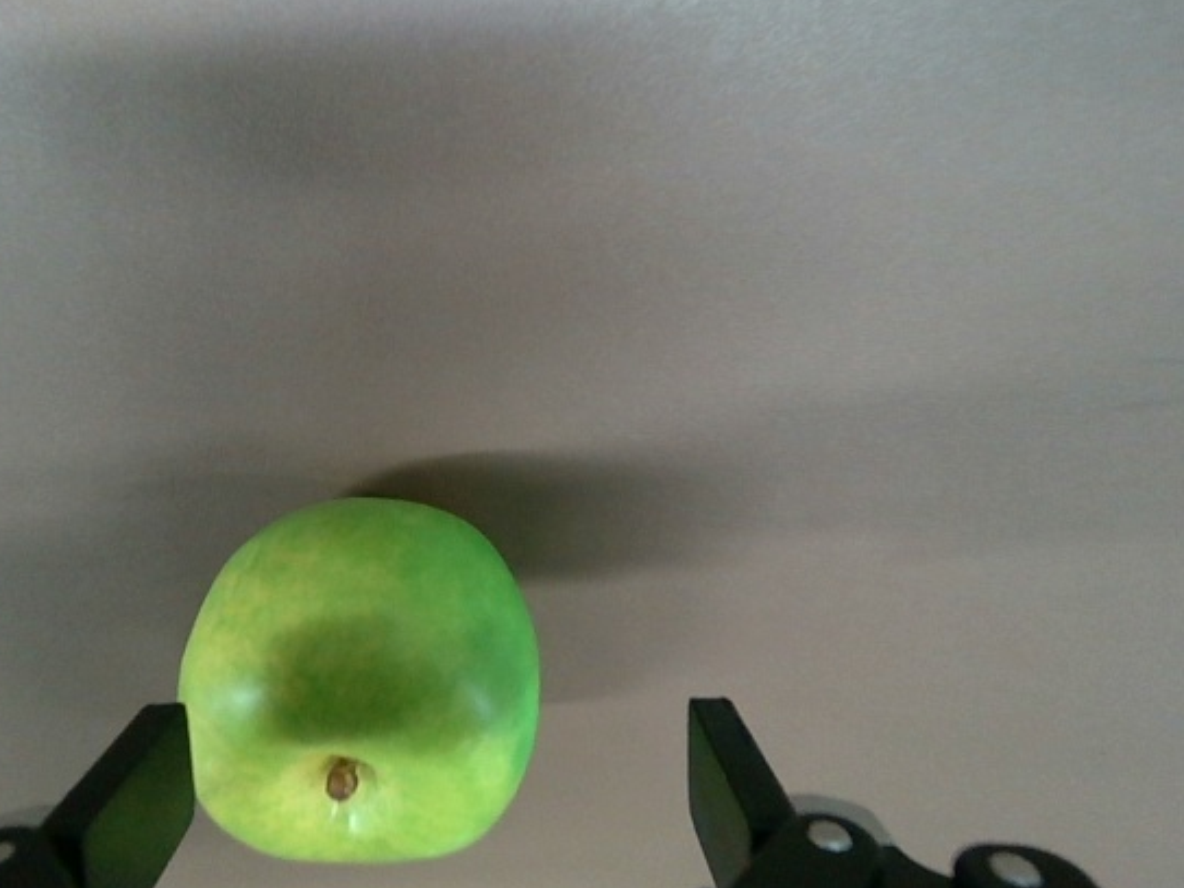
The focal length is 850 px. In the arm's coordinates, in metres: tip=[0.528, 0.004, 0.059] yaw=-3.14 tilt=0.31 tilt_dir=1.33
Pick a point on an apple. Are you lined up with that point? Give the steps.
Apple: at (360, 677)
Spot straight below the gripper: (443, 697)
Offset right in the picture ≈ -0.016 m
Offset up in the picture ≈ 0.005 m
Picture right, in the arm's axes = (cos(yaw), sin(yaw)) = (cos(-3.14), sin(-3.14)) = (-1.000, -0.002)
Picture up, in the arm's axes = (-sin(yaw), cos(yaw)) = (0.002, -1.000)
Move = offset right × picture right + offset up × picture up = -0.016 × (-1.000, -0.002) + 0.005 × (0.002, -1.000) = (0.016, -0.005) m
Goal = tip + move = (0.528, 0.004) + (0.016, -0.005) = (0.544, -0.001) m
Length of the move = √(0.016² + (-0.005)²) = 0.017 m
Lined up (within 0.02 m)? 0.017 < 0.02, so yes
